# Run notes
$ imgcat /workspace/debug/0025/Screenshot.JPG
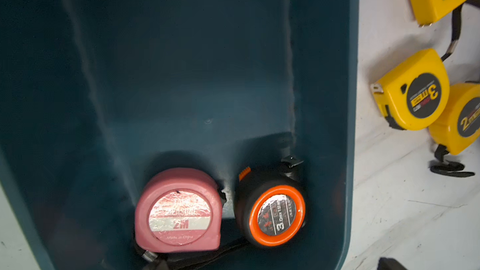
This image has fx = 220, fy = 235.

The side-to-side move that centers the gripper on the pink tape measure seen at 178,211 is 0.06 metres to the left.
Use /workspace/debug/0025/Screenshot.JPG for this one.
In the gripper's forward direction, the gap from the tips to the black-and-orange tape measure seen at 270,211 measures 0.05 metres.
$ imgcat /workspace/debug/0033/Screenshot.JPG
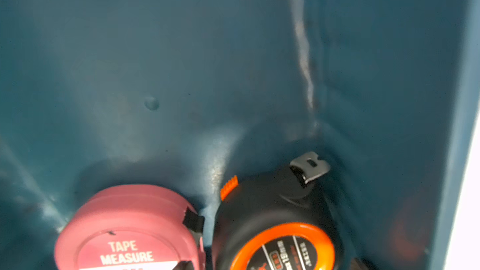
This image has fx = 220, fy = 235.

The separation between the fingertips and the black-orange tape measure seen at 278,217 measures 0.03 metres.
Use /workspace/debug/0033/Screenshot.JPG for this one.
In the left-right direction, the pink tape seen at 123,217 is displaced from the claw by 0.06 metres to the left.
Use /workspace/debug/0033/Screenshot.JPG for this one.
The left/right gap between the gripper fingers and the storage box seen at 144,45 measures 0.04 metres to the left.
